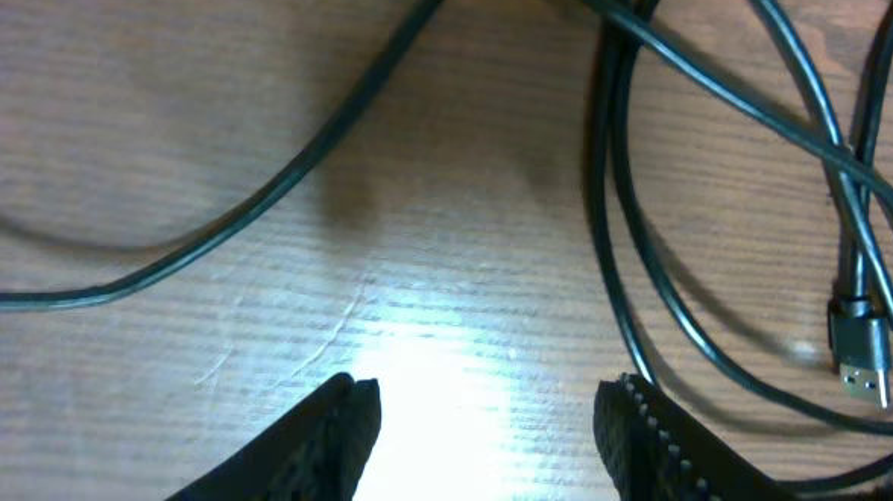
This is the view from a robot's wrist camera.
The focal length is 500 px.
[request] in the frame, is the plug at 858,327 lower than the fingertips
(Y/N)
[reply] N
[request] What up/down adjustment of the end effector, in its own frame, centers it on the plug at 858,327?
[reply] down: 2.3 centimetres
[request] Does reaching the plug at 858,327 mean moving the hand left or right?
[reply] right
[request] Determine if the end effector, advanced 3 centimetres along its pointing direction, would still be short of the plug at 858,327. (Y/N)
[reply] Y
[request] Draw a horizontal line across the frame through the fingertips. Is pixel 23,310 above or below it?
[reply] above
